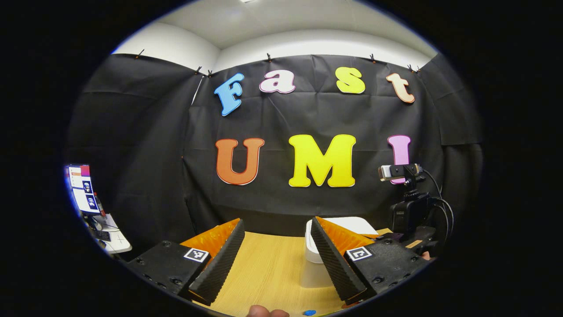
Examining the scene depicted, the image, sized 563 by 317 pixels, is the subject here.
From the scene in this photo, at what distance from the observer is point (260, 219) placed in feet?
2.69

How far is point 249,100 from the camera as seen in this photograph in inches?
34.27

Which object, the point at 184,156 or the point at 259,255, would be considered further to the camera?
the point at 184,156

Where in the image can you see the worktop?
(268, 273)

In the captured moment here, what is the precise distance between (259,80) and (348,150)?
83.3 centimetres

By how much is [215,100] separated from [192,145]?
1.404ft

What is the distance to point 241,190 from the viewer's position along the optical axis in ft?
2.74

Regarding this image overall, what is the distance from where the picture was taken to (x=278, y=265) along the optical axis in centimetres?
49.4

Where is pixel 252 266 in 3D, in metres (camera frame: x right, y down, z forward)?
(-0.134, 0.557, 0.472)

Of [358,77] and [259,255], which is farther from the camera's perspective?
[358,77]

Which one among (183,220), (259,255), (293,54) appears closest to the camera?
(259,255)

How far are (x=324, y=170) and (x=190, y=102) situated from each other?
1110 mm

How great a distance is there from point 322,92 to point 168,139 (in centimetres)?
107.5

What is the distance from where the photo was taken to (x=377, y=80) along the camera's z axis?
0.76 meters

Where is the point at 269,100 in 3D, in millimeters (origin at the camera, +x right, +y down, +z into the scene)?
(-80, -452, 854)

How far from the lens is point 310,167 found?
0.80 meters

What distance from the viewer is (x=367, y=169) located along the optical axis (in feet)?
2.37

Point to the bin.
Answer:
(314,264)

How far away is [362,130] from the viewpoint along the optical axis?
29.92 inches
